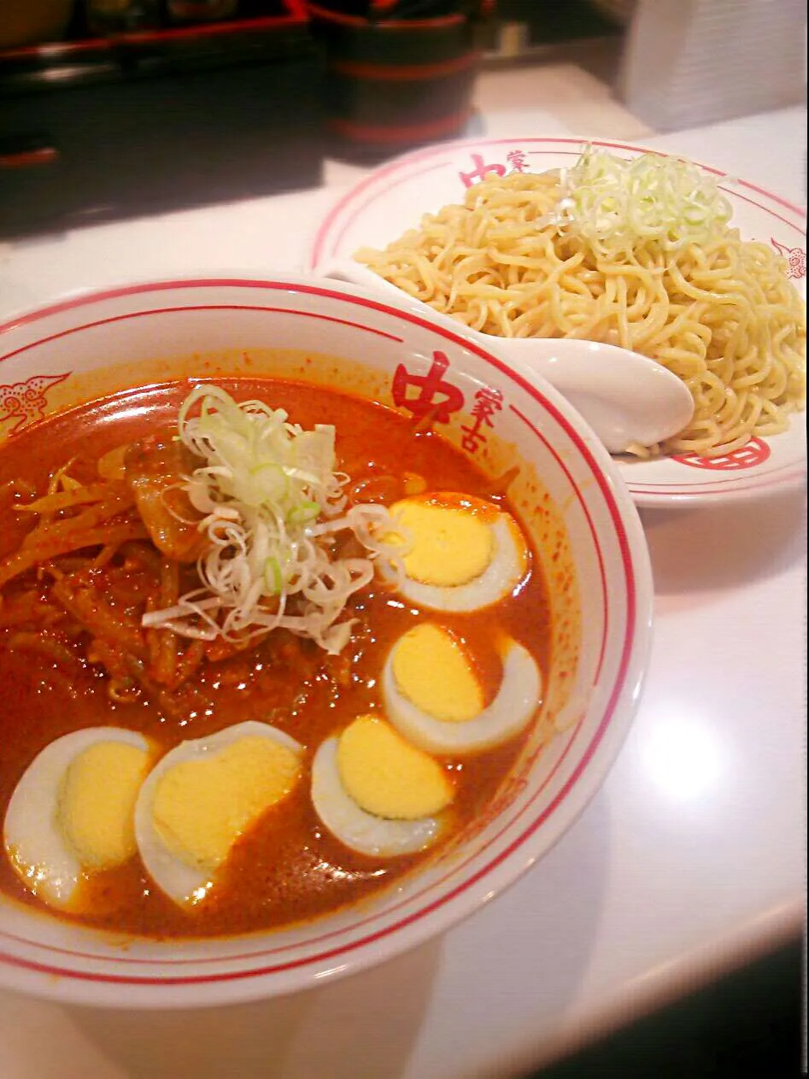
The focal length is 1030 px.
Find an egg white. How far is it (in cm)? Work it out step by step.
Pixel: (148, 834)
Edges: (152, 879), (237, 724)
Apparent size = sqrt((237 - 152)^2 + (879 - 724)^2) = 177 px
True size ≈ 4.6 cm
Distance from the camera = focal length * true size / apparent size = 1030 * 4.6 / 177 = 26.8 cm
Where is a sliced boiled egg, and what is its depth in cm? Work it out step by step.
Pixel: (210, 803)
Edges: (150, 874), (273, 727)
Apparent size = sqrt((273 - 150)^2 + (874 - 727)^2) = 192 px
True size ≈ 5.1 cm
Distance from the camera = focal length * true size / apparent size = 1030 * 5.1 / 192 = 27.4 cm
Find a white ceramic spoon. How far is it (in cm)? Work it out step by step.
Pixel: (573, 372)
Edges: (324, 266), (686, 421)
Apparent size = sqrt((686 - 324)^2 + (421 - 266)^2) = 394 px
True size ≈ 14.2 cm
Distance from the camera = focal length * true size / apparent size = 1030 * 14.2 / 394 = 37.1 cm
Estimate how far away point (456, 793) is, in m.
0.277
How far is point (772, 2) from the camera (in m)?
0.502
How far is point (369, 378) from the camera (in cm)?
36.4
